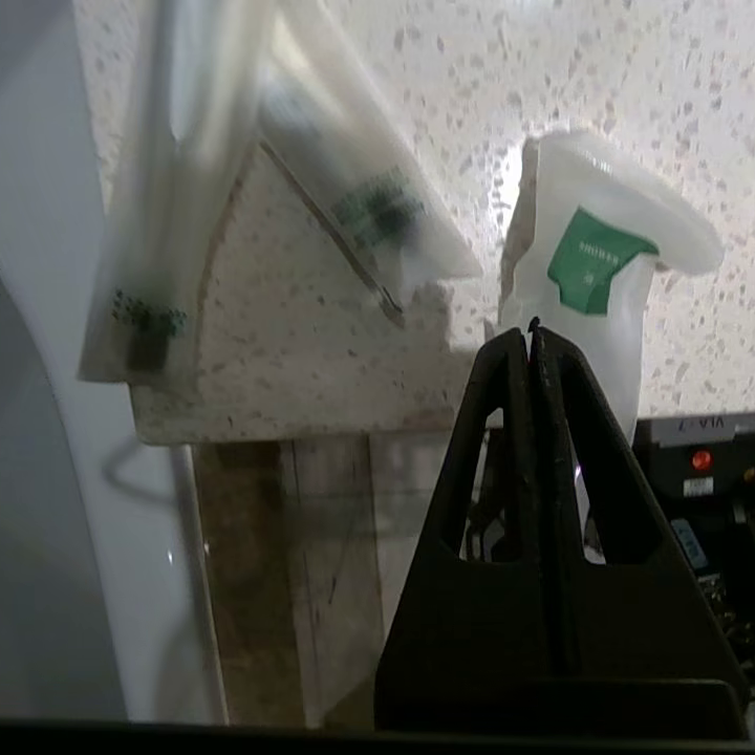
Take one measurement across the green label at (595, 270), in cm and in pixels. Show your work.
Actual size ≈ 2.5 cm
Edges: (576, 310), (617, 229)
Apparent size = √((617 − 576)² + (310 − 229)²) = 91 px
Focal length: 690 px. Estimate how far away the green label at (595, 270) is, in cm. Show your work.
Distance = focal length × actual size / apparent size = 690 × 2.5 / 91 = 19.0 cm
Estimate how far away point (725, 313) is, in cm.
23.7
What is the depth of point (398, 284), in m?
0.214
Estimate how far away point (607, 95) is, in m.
0.219
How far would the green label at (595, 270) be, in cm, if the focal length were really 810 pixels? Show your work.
Distance = focal length × actual size / apparent size = 810 × 2.5 / 91 = 22.3 cm
